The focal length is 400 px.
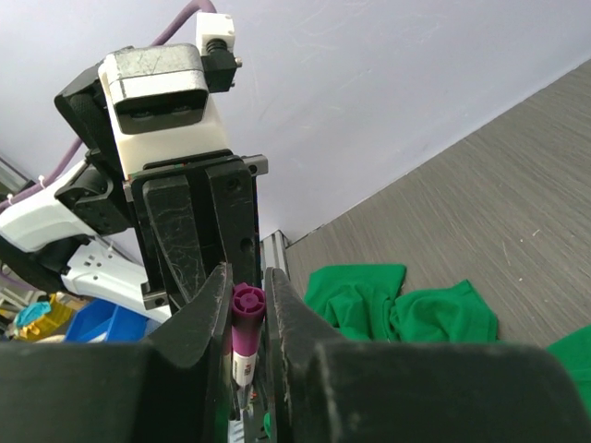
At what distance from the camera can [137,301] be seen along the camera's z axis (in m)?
0.48

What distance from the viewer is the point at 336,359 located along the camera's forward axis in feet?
0.12

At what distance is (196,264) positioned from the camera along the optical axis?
19.8 centimetres

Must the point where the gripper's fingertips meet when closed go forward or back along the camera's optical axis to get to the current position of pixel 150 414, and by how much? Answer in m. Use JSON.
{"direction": "back", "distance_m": 0.106}

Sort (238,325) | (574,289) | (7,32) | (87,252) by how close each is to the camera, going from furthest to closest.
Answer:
(7,32)
(87,252)
(574,289)
(238,325)

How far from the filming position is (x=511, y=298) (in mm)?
457

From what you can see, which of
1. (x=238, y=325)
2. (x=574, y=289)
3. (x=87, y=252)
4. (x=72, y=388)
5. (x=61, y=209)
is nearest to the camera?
(x=72, y=388)

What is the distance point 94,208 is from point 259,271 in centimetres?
16.4

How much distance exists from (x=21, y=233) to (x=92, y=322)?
59.3cm

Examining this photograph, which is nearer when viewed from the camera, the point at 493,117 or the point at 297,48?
the point at 297,48

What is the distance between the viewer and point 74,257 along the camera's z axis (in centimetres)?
48.0

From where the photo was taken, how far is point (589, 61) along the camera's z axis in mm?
635

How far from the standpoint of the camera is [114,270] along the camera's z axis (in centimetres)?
48.6

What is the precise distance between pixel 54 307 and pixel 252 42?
11.155 feet

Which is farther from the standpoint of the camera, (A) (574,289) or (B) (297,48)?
(B) (297,48)

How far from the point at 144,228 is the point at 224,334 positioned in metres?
0.13

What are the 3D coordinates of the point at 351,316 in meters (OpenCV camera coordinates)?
(0.069, 0.120, 0.513)

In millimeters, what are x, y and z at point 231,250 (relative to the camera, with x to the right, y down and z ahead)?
(-34, 15, 205)

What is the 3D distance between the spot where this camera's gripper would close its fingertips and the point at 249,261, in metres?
0.06

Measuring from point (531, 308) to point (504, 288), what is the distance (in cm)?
3.7

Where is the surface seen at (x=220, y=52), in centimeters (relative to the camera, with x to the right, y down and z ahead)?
(-3.6, -8.1, 18.9)

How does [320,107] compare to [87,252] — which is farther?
[320,107]

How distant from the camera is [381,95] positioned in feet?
2.27

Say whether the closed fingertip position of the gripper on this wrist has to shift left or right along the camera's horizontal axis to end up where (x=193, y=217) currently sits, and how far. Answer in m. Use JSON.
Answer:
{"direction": "left", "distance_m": 0.033}

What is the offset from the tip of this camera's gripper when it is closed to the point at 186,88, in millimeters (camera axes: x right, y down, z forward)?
(-29, -77, 21)

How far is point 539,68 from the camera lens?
27.62 inches

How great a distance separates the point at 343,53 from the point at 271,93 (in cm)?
12.9
